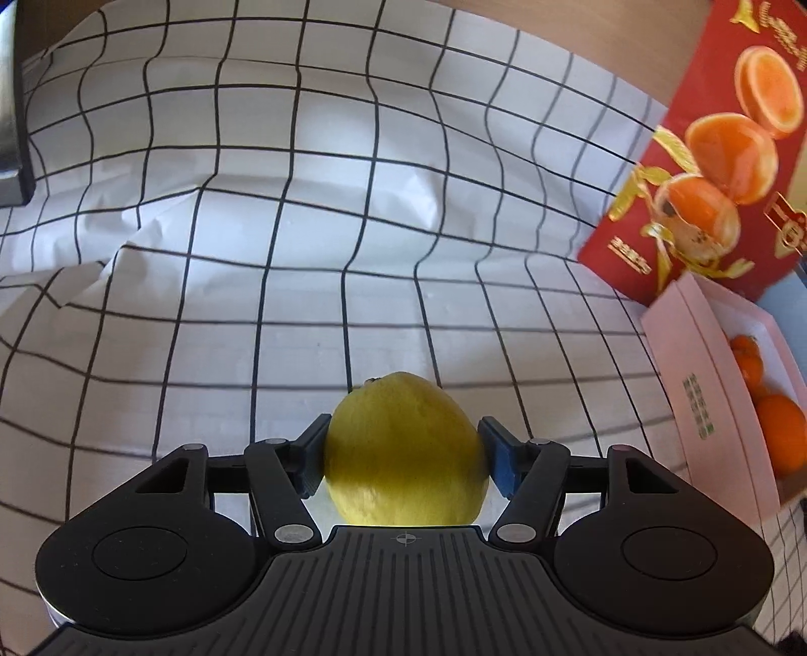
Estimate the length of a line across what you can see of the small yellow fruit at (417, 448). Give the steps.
True size: about 5.0 cm
Opposite edges: (324, 451), (483, 447)
Size in pixels = sqrt((483 - 324)^2 + (451 - 447)^2) = 159 px
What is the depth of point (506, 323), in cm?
23.7
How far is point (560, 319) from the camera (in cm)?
25.4
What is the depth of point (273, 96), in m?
0.168
